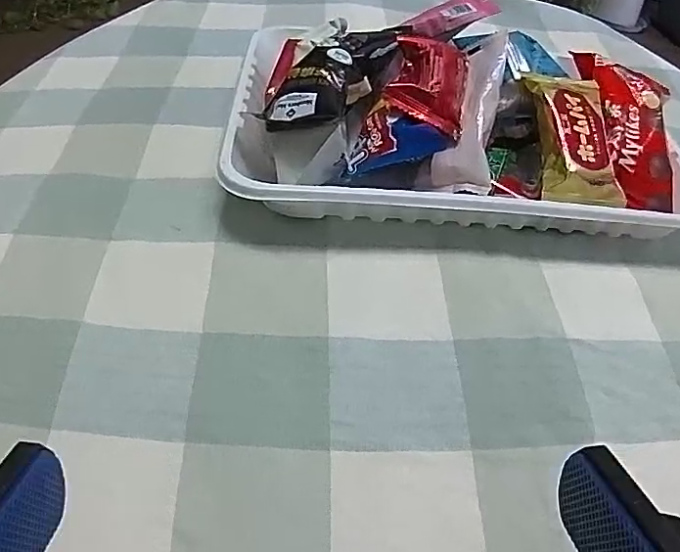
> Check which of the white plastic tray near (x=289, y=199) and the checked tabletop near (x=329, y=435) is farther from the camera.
the white plastic tray
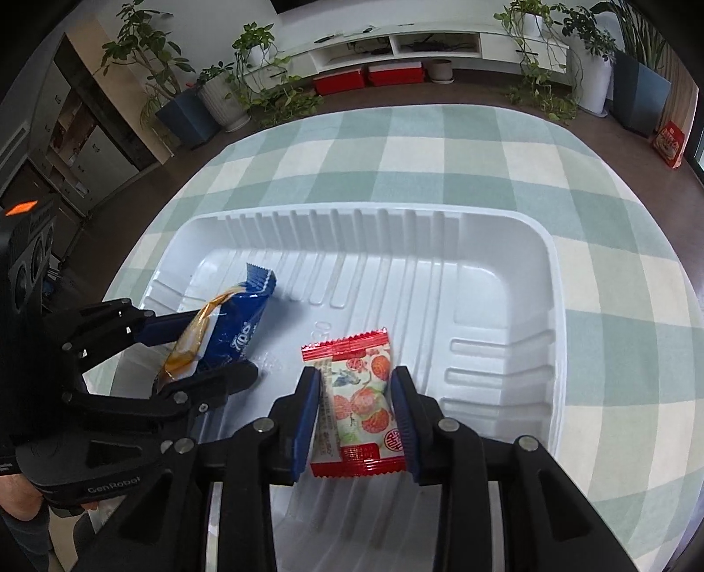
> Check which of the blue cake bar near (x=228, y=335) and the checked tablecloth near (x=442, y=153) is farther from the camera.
the checked tablecloth
